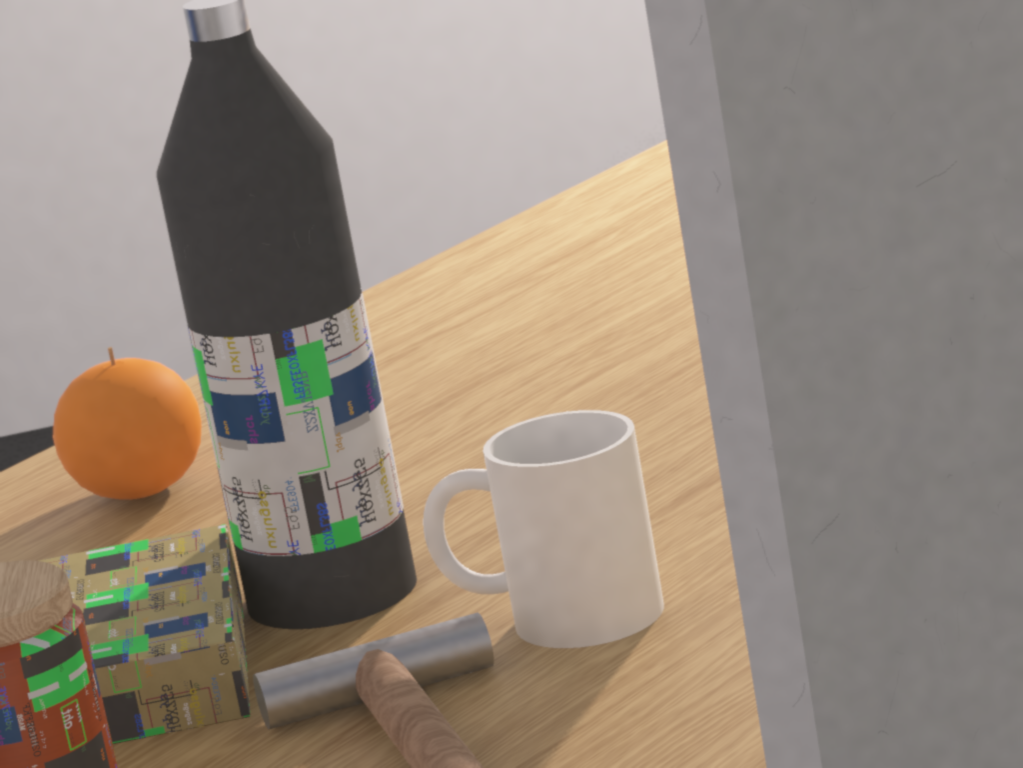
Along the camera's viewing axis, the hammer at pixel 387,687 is 1.5 meters out.
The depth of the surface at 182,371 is 4.7 meters.
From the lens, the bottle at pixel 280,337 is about 1.6 meters away.
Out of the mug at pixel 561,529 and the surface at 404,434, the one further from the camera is the surface at 404,434.
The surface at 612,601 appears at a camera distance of 1.6 meters.
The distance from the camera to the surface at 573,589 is 1.6 meters.
